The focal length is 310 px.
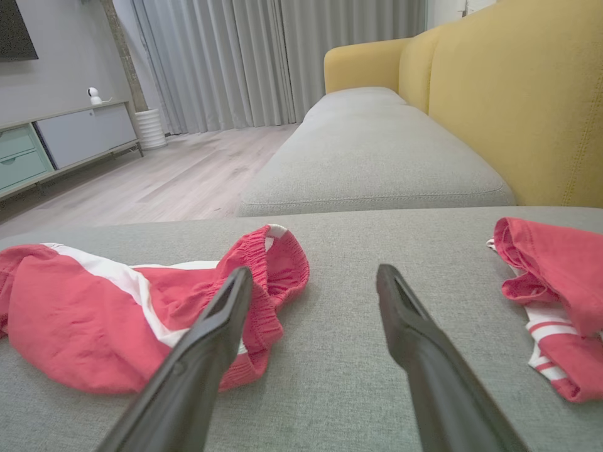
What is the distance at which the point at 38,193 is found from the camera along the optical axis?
227.3 centimetres

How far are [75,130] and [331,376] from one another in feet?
8.947

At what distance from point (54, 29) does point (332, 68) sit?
84.56 inches

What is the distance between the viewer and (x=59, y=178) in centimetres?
250.6

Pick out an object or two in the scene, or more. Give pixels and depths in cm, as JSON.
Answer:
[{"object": "pale wood-plank floor", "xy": [172, 182], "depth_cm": 205.6}, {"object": "sofa", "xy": [373, 156], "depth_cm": 68.7}, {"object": "low cabinet", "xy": [2, 164], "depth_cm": 176.9}]

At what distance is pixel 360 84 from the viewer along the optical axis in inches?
101.41

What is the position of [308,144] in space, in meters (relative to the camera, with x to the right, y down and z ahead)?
(0.019, -0.223, 0.875)

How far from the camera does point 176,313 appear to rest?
183 millimetres

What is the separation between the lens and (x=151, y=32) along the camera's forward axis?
11.502 feet

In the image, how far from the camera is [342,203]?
0.584m

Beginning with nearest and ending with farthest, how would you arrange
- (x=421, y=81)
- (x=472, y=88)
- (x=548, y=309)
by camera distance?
(x=548, y=309)
(x=472, y=88)
(x=421, y=81)

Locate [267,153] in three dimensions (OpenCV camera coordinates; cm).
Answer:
(-25.9, -55.9, 246.3)

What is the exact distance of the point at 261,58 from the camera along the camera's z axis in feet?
11.250

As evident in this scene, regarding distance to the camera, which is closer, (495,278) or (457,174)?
(495,278)

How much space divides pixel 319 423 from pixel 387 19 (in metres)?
3.706

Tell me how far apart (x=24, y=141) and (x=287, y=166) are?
6.706 feet

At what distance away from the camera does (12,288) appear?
0.258 metres
